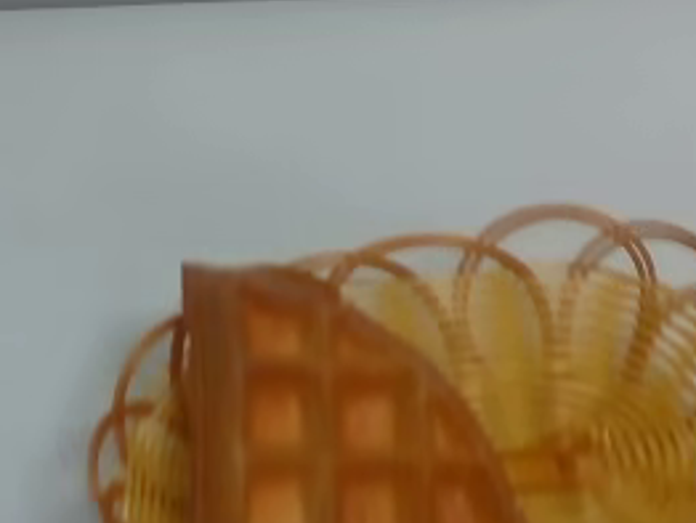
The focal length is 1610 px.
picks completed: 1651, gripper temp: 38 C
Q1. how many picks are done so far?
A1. 1651 picks

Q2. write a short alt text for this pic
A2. A brown waffle piece rests in a woven basket on a pale surface.

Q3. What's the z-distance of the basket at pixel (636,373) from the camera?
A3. about 17.5 in

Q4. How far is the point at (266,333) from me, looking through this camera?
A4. about 15.1 in

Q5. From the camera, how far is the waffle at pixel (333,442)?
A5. about 14.9 in

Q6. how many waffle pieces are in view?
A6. Just one

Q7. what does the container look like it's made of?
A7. Woven wicker or similar

